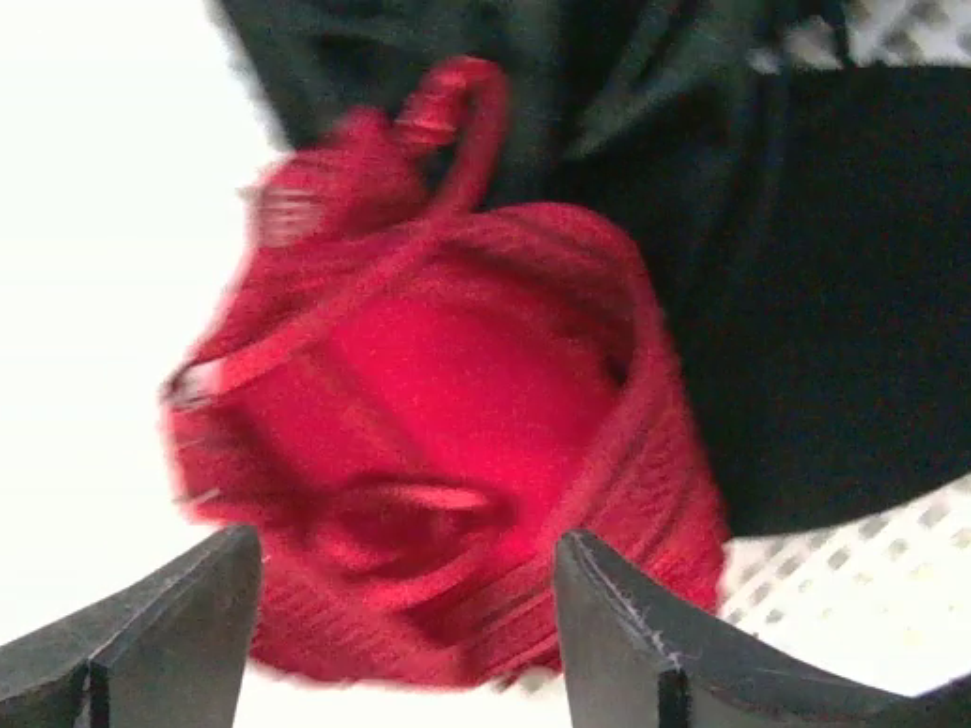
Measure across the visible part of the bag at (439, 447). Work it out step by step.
Physical span ≈ 15.1 cm
Edges: (326, 143), (523, 670)
Span in the image = √((523 - 326)² + (670 - 143)²) = 563 px
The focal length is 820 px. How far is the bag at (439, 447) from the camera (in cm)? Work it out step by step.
Distance = focal length · physical span / span in the image = 820 · 15.1 / 563 = 22.0 cm
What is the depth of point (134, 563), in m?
0.326
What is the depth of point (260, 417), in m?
0.224
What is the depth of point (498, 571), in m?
0.216
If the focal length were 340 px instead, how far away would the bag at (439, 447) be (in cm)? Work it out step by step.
Distance = focal length · physical span / span in the image = 340 · 15.1 / 563 = 9.1 cm
